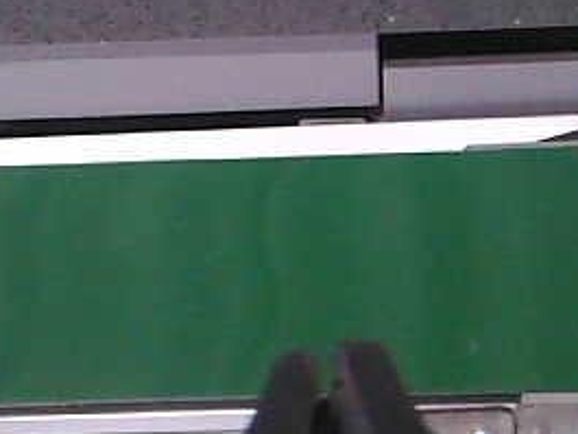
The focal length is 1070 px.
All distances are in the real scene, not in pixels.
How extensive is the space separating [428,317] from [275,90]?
0.308 meters

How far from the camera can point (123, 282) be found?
35.8 centimetres

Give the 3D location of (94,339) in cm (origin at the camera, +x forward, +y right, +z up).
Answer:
(33.1, -5.9, -3.7)

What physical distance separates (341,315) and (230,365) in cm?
4.0

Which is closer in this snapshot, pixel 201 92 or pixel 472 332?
pixel 472 332

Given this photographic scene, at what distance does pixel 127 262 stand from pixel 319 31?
0.256m

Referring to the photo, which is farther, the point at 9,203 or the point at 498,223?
the point at 9,203

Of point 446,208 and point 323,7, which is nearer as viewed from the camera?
point 446,208

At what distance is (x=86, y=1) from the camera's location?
1.909 ft

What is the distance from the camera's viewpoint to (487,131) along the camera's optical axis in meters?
0.598

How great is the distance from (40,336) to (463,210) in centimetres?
15.2

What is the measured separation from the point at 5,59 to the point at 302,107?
0.562 feet

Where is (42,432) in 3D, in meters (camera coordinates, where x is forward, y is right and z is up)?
(0.308, -0.068, -0.060)

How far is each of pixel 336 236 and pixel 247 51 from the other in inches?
9.95

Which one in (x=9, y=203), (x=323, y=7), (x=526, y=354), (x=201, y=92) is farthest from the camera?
(x=201, y=92)

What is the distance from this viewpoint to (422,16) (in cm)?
57.7

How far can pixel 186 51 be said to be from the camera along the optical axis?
60.5cm

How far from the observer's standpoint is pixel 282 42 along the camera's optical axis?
1.961ft

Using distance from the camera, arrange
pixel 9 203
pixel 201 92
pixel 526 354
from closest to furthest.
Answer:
pixel 526 354 < pixel 9 203 < pixel 201 92

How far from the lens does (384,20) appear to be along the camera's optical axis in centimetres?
57.9

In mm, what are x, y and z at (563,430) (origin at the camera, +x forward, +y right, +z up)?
(292, 74, -57)

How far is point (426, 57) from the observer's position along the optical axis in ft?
2.001

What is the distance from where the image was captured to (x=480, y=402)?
0.296 metres
